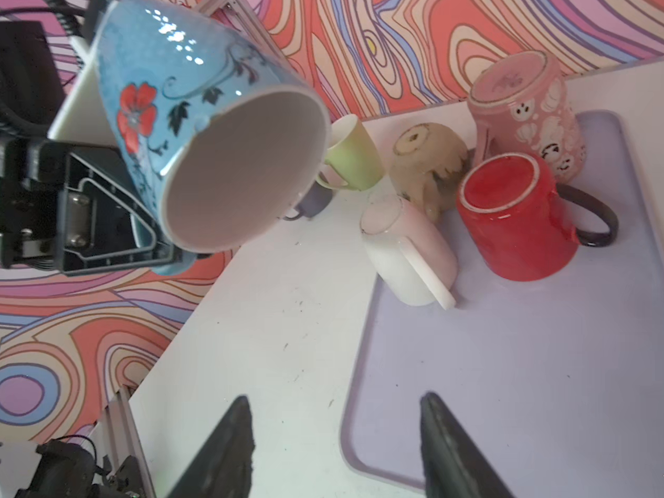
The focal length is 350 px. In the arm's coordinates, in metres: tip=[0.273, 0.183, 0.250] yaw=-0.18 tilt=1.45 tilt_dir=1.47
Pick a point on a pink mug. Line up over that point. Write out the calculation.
Pink mug: at (519, 106)
Where the gripper would land: below the picture
Error right in the picture ~ 0.140 m
Error up in the picture ~ 0.271 m
Picture right, in the arm's axes = (cos(yaw), sin(yaw)) = (cos(-0.18), sin(-0.18)) = (0.984, -0.179)
Picture up, in the arm's axes = (-sin(yaw), cos(yaw)) = (0.179, 0.984)
Move = error right * picture right + error up * picture up = 0.140 * (0.984, -0.179) + 0.271 * (0.179, 0.984) = (0.186, 0.242) m
Goal = tip + move = (0.273, 0.183) + (0.186, 0.242) = (0.459, 0.425) m
Distance to move = sqrt(0.186**2 + 0.242**2) = 0.305 m
Lined up before the move (within 0.02 m)? 0.305 >= 0.02, so no
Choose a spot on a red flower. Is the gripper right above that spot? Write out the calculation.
Red flower: at (137, 113)
Where the gripper would land: below the picture
Error right in the picture ~ -0.028 m
Error up in the picture ~ 0.076 m
Picture right, in the arm's axes = (cos(yaw), sin(yaw)) = (cos(-0.18), sin(-0.18)) = (0.984, -0.179)
Picture up, in the arm's axes = (-sin(yaw), cos(yaw)) = (0.179, 0.984)
Move = error right * picture right + error up * picture up = -0.028 * (0.984, -0.179) + 0.076 * (0.179, 0.984) = (-0.014, 0.080) m
Goal = tip + move = (0.273, 0.183) + (-0.014, 0.080) = (0.259, 0.263) m
Distance to move = sqrt((-0.014)**2 + 0.080**2) = 0.081 m
Lined up (within 0.02 m)? 0.081 >= 0.02, so no
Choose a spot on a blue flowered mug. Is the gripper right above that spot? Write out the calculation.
Blue flowered mug: at (221, 89)
Where the gripper would land: below the picture
Error right in the picture ~ 0.005 m
Error up in the picture ~ 0.072 m
Picture right, in the arm's axes = (cos(yaw), sin(yaw)) = (cos(-0.18), sin(-0.18)) = (0.984, -0.179)
Picture up, in the arm's axes = (-sin(yaw), cos(yaw)) = (0.179, 0.984)
Move = error right * picture right + error up * picture up = 0.005 * (0.984, -0.179) + 0.072 * (0.179, 0.984) = (0.018, 0.070) m
Goal = tip + move = (0.273, 0.183) + (0.018, 0.070) = (0.291, 0.253) m
Distance to move = sqrt(0.018**2 + 0.070**2) = 0.072 m
Lined up (within 0.02 m)? 0.072 >= 0.02, so no
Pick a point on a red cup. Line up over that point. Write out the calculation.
Red cup: at (526, 235)
Where the gripper would land: below the picture
Error right in the picture ~ 0.088 m
Error up in the picture ~ 0.186 m
Picture right, in the arm's axes = (cos(yaw), sin(yaw)) = (cos(-0.18), sin(-0.18)) = (0.984, -0.179)
Picture up, in the arm's axes = (-sin(yaw), cos(yaw)) = (0.179, 0.984)
Move = error right * picture right + error up * picture up = 0.088 * (0.984, -0.179) + 0.186 * (0.179, 0.984) = (0.120, 0.167) m
Goal = tip + move = (0.273, 0.183) + (0.120, 0.167) = (0.393, 0.350) m
Distance to move = sqrt(0.120**2 + 0.167**2) = 0.206 m
Lined up before the move (within 0.02 m)? 0.206 >= 0.02, so no
